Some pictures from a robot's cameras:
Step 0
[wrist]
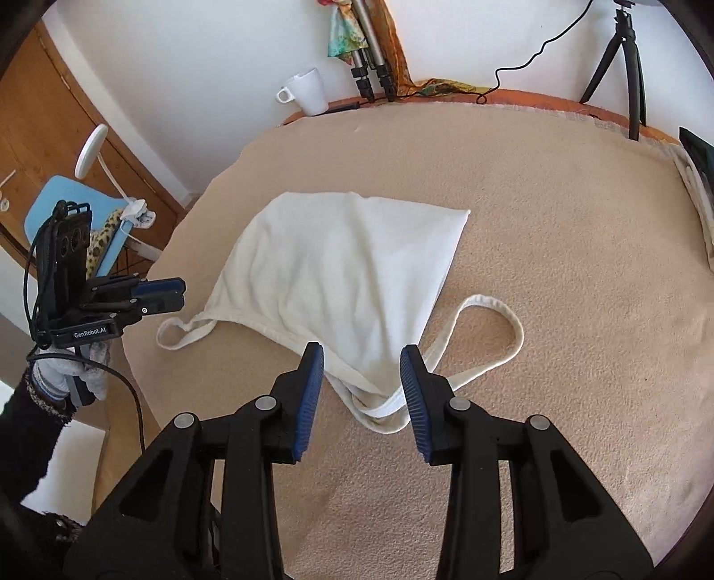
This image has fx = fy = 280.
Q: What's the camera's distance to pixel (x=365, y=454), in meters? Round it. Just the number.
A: 0.14
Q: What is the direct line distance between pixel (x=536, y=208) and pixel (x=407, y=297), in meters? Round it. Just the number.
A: 0.14
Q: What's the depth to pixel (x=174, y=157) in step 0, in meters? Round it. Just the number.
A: 1.11
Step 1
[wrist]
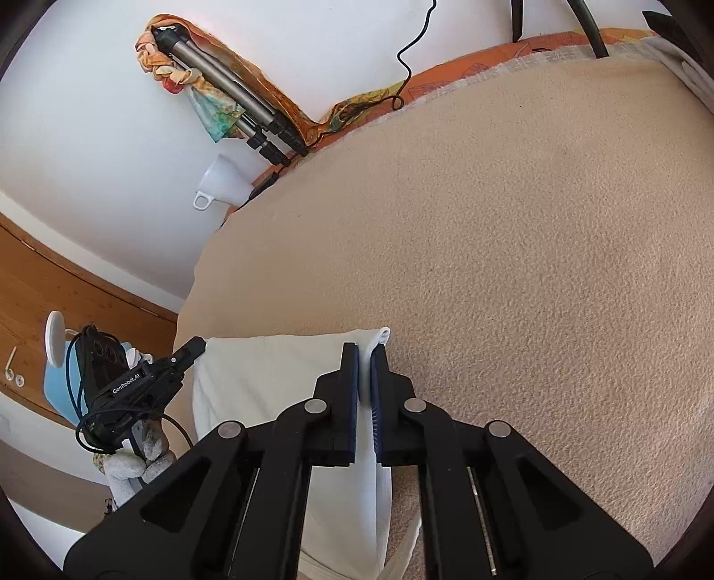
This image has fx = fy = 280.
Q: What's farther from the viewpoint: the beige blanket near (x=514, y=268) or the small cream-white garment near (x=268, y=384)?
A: small cream-white garment
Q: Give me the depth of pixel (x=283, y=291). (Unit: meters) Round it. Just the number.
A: 0.24
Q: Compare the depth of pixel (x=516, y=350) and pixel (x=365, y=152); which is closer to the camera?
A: pixel (x=516, y=350)
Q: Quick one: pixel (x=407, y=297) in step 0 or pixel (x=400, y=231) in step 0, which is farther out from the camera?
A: pixel (x=400, y=231) in step 0
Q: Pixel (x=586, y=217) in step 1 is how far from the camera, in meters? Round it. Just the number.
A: 0.10
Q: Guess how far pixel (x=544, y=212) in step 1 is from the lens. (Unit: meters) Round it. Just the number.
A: 0.12
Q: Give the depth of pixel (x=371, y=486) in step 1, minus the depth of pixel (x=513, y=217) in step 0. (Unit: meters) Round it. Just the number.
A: -0.10
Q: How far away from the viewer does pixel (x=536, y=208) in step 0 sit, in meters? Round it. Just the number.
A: 0.19
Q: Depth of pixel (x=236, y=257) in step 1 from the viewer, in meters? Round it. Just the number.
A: 0.35
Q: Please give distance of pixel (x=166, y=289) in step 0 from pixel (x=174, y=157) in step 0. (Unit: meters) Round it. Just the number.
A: 1.39
